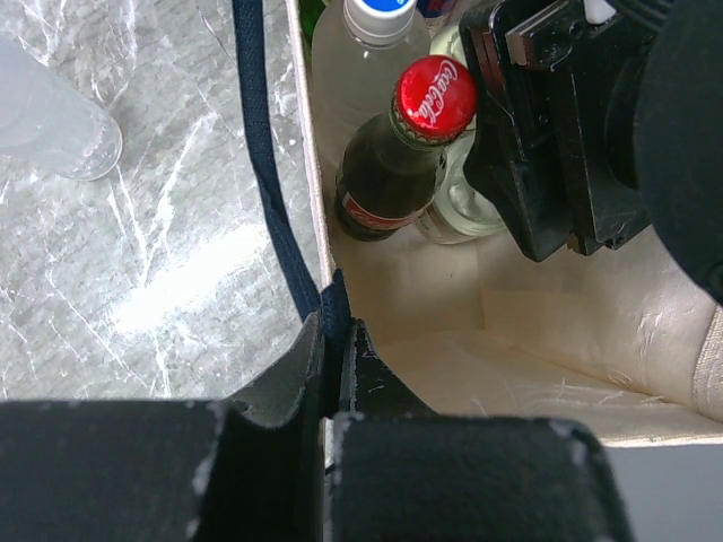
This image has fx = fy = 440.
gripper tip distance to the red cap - 8.1 cm.
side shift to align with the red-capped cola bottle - Right 1.8 cm.
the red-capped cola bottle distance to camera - 19.8 cm.
